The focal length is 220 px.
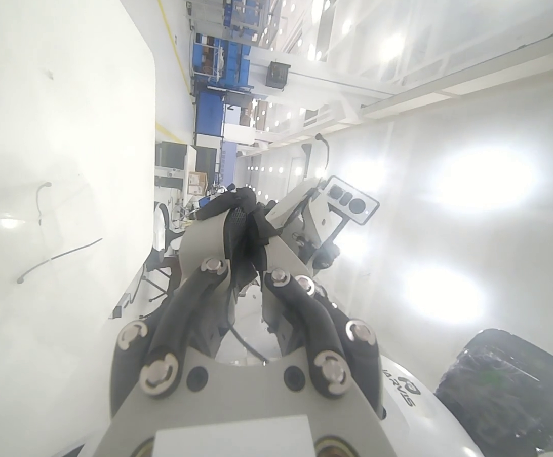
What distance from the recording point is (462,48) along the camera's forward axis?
3358mm

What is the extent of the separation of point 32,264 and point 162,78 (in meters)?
3.473

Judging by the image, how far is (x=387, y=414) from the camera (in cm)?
39.6

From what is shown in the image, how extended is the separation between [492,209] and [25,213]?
4372mm

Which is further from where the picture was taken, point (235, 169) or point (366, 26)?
point (235, 169)

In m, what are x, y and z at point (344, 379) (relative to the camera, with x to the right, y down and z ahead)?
(0.016, 0.038, 0.062)

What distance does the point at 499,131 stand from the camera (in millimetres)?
3175

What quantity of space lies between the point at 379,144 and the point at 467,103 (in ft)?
5.247

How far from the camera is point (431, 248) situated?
4032 millimetres

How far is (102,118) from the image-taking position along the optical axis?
1.107ft

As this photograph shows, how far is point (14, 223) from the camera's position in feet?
0.662

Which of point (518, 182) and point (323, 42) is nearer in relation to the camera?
point (518, 182)

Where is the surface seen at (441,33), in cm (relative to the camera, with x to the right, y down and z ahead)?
(247.8, -297.9, 359.7)

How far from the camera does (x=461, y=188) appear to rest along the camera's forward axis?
364.3cm

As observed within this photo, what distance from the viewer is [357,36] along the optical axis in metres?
4.862

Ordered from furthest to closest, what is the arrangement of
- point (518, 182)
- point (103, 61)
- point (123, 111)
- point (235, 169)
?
point (235, 169) → point (518, 182) → point (123, 111) → point (103, 61)

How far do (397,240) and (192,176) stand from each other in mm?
3942
